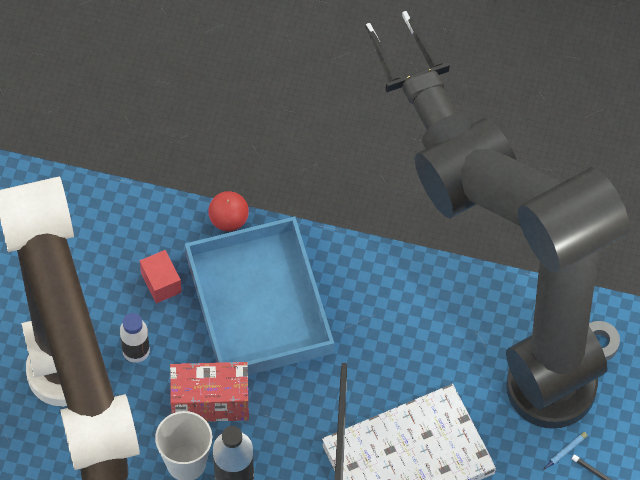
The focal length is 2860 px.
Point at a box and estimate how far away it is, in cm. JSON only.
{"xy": [211, 390], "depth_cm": 435.2}
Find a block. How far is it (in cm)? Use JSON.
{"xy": [160, 276], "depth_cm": 447.1}
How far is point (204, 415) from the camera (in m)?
4.391
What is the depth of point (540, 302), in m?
4.140
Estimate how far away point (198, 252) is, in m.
4.533
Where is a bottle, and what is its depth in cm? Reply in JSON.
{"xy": [233, 456], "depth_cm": 423.4}
